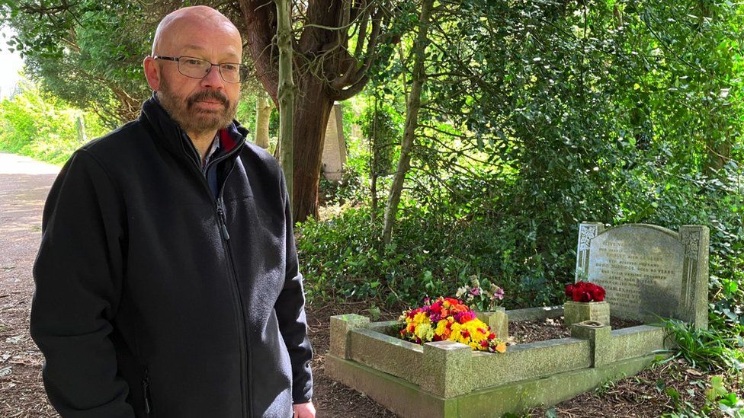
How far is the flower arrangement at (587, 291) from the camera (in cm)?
559.8
